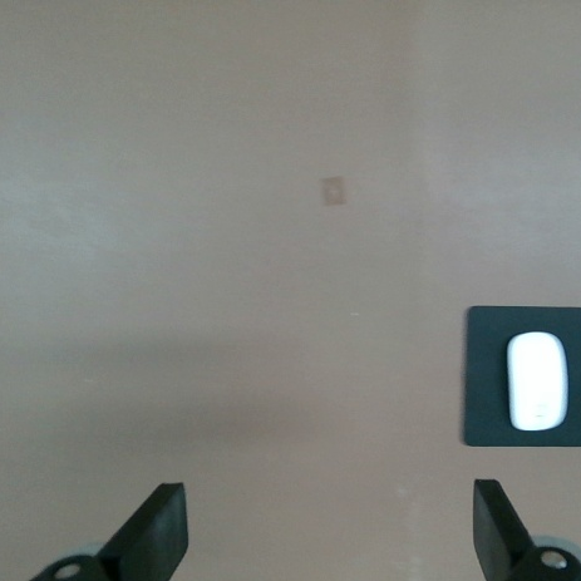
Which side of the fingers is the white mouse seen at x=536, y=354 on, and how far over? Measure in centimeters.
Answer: Right 20.1 centimeters
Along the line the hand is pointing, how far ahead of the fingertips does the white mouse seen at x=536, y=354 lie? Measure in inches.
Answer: 14.6 inches
